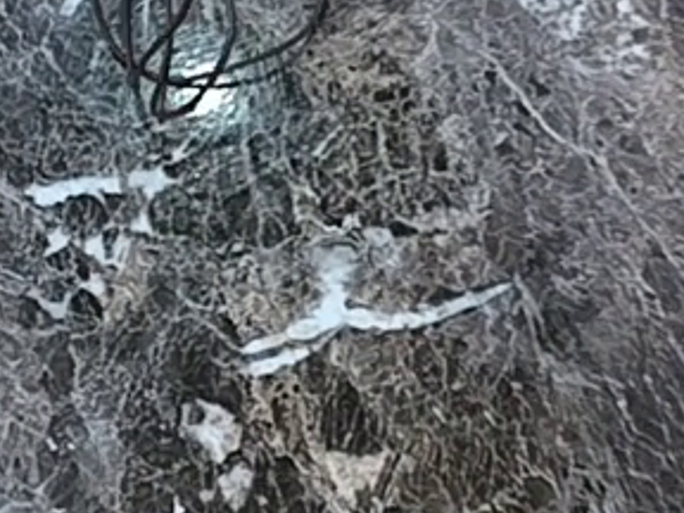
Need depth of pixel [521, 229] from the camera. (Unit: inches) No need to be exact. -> 8 in
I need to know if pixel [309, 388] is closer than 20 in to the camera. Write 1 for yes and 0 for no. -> 1
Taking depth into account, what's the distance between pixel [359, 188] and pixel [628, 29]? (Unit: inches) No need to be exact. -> 4 in
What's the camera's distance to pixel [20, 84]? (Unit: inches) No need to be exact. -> 8 in
